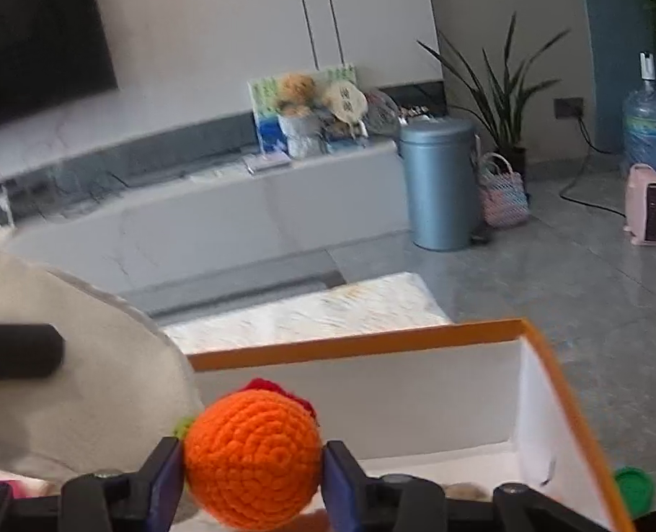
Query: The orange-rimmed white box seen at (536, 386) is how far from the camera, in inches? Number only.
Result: 12.2
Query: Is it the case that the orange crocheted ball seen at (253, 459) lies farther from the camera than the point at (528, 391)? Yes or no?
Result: No
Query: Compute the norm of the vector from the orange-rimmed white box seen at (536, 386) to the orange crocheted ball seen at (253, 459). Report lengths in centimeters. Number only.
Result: 24.4
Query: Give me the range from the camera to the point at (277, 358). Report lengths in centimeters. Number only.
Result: 34.7
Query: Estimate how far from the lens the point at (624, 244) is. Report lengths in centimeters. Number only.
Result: 154.9
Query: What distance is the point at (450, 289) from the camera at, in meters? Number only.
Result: 1.443
